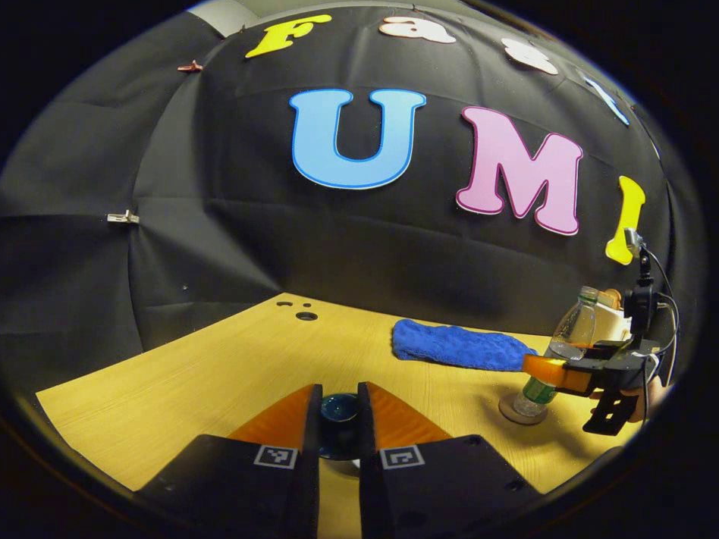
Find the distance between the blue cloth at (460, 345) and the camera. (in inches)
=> 18.0 inches
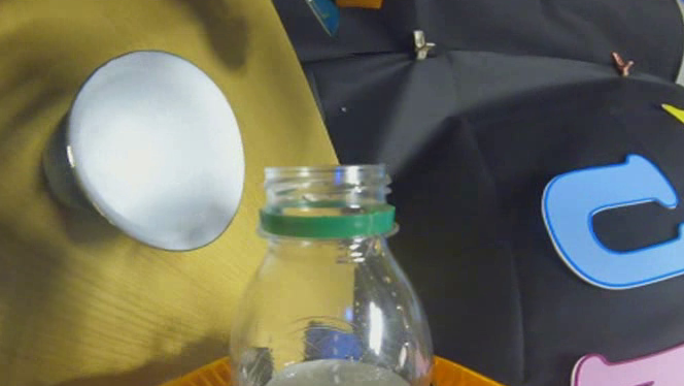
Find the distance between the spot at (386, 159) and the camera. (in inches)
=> 26.4 inches
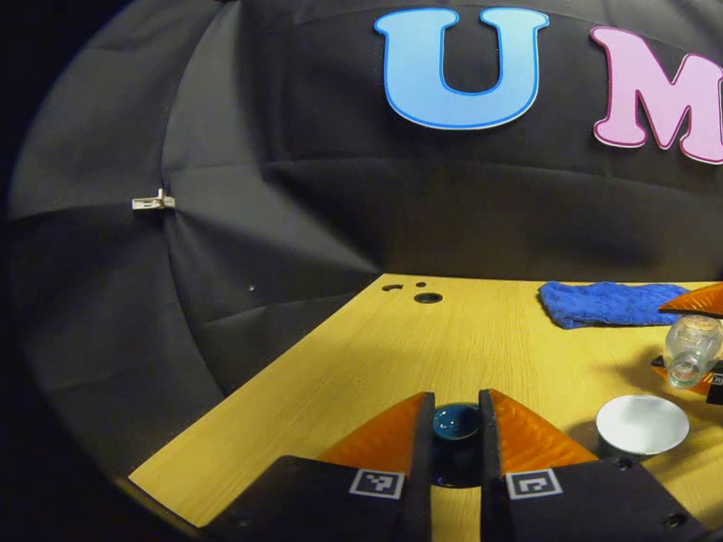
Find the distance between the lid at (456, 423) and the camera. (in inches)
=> 4.4 inches
